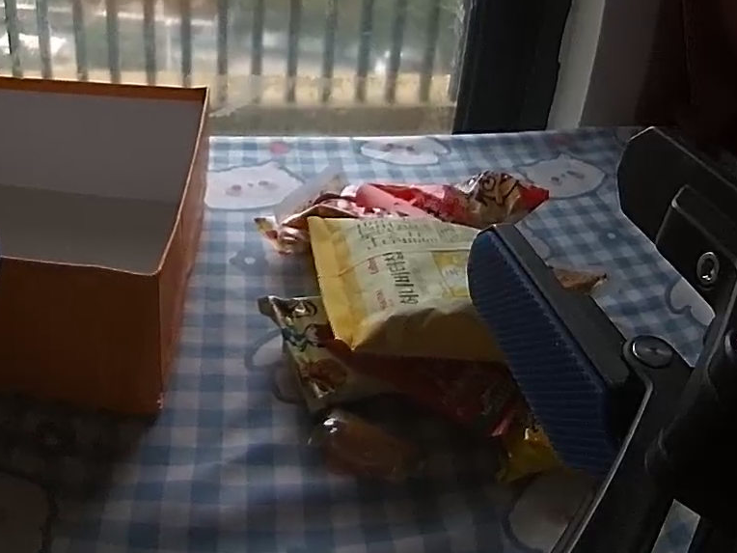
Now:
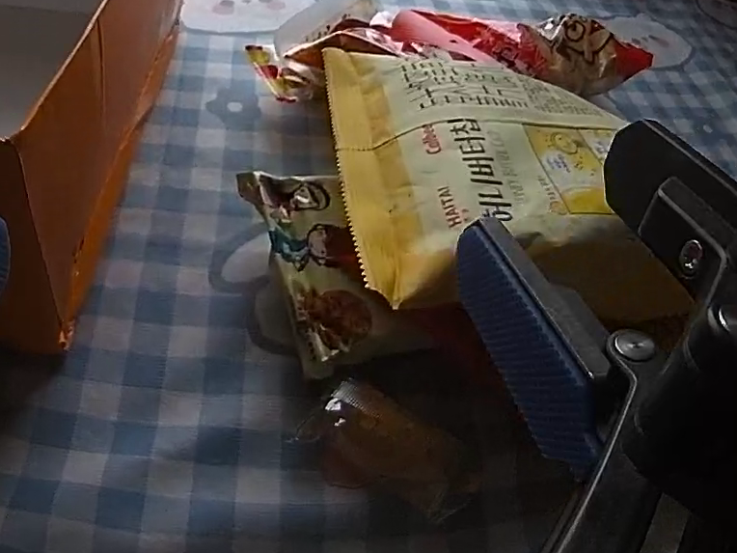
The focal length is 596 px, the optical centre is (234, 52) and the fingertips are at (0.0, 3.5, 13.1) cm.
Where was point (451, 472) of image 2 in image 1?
[405, 459]
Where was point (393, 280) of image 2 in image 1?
[351, 337]
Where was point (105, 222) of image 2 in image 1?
[175, 335]
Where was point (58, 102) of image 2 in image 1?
[169, 257]
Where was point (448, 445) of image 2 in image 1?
[403, 445]
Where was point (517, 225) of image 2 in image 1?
[420, 306]
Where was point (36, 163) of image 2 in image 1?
[163, 291]
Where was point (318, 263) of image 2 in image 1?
[313, 345]
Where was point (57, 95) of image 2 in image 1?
[170, 253]
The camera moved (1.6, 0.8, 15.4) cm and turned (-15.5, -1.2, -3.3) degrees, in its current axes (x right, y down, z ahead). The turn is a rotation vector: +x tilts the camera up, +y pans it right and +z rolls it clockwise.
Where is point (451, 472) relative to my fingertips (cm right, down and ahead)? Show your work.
Match in image 1: (405, 459)
Lens distortion: too large to triangulate
Depth ≈ 15.5 cm
Right of the camera ≈ 7.4 cm
Down from the camera ≈ 14.2 cm
Offset = (right, down, depth) − fingertips = (7.4, 14.2, 15.5) − (0.0, 3.5, 13.1) = (7.4, 10.7, 2.4) cm
Between the fingers? no
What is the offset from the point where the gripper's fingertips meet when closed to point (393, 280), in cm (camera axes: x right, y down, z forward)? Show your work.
Match in image 1: (351, 337)
Lens distortion: too large to triangulate
Depth ≈ 15.2 cm
Right of the camera ≈ 4.4 cm
Down from the camera ≈ 6.3 cm
Offset = (right, down, depth) − fingertips = (4.4, 6.3, 15.2) − (0.0, 3.5, 13.1) = (4.4, 2.8, 2.1) cm
Between the fingers? no
